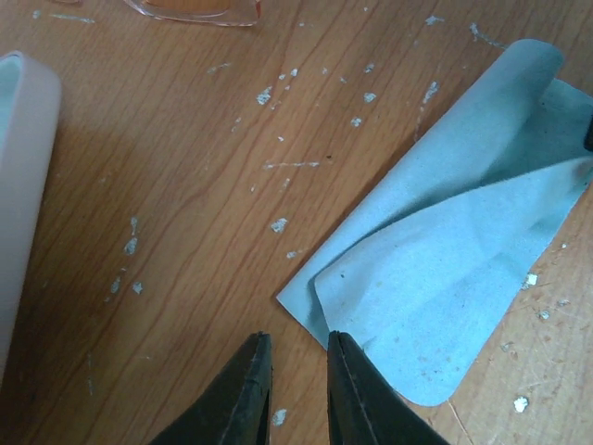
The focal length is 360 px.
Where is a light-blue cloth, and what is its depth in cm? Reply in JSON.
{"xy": [421, 273], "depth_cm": 11.9}
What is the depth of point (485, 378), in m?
0.121
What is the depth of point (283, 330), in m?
0.130
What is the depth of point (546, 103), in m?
0.137
